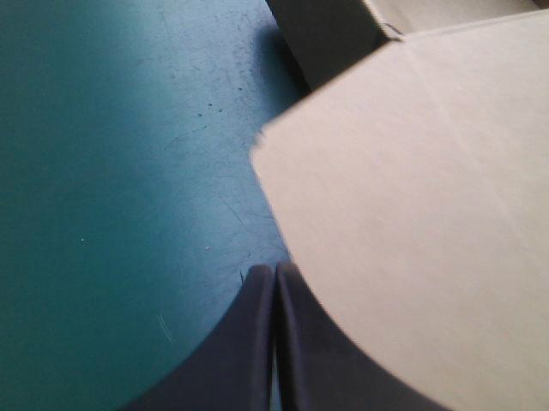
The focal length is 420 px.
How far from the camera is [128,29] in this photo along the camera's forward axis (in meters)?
0.377

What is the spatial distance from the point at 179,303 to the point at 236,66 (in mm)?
203

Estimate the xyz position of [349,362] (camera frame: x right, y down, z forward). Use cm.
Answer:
(1.3, 3.0, 7.1)

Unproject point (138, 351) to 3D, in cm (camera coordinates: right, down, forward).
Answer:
(-7.7, 9.7, 24.7)

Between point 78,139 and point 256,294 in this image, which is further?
point 78,139

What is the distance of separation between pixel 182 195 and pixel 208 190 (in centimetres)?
1.9

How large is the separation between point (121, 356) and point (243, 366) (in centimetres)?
20.5

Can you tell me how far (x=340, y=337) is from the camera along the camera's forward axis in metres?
0.080

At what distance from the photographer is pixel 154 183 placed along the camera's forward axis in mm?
302

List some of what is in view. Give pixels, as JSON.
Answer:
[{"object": "box", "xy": [429, 215]}]

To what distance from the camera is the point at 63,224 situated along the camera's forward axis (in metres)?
0.284

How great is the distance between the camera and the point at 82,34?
0.371 m

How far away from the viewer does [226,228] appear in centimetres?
28.8

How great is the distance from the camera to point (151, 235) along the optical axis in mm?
283

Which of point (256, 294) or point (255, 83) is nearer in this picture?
point (256, 294)

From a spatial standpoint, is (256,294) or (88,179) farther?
(88,179)

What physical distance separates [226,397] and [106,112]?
30.9cm

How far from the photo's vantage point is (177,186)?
0.302m
